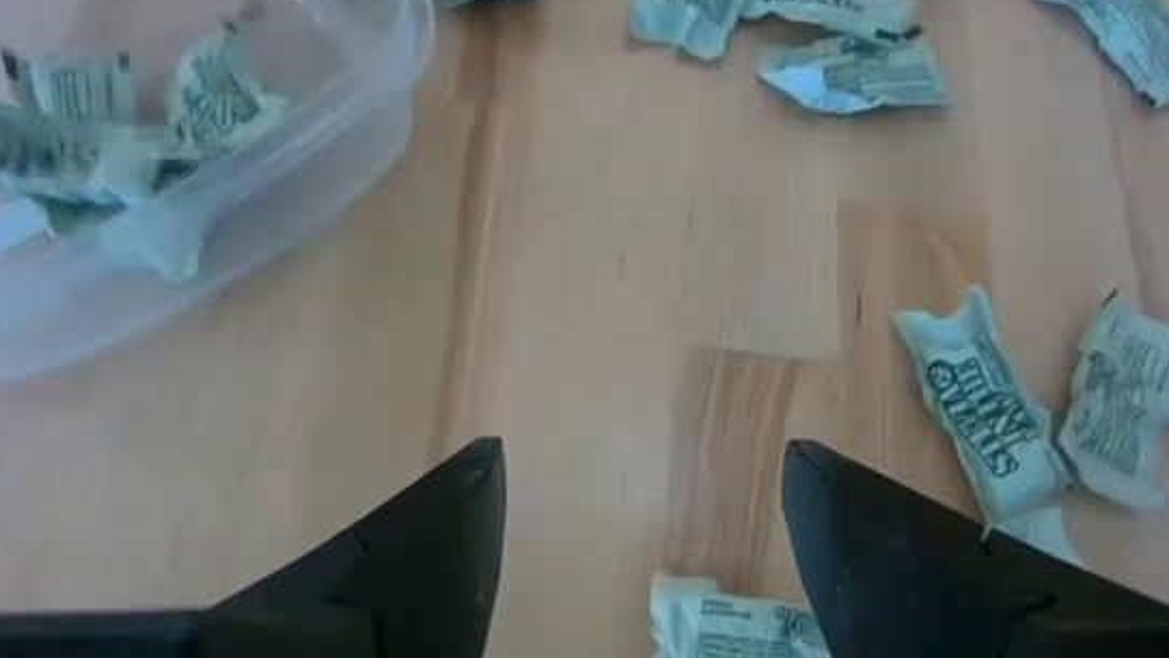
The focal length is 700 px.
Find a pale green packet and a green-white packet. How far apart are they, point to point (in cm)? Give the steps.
Pale green packet: pixel (993, 417), depth ~ 16.9 cm
Green-white packet: pixel (848, 74), depth ~ 19.8 cm
Gap in the image plane ~ 9.8 cm
Depth gap = 19.8 - 16.9 = 2.9 cm
Total distance = sqrt(gap in the image plane**2 + depth gap**2) = sqrt(9.8**2 + 2.9**2) = 10.2 cm
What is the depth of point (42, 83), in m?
0.172
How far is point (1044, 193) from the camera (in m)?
0.201
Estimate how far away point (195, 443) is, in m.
0.160
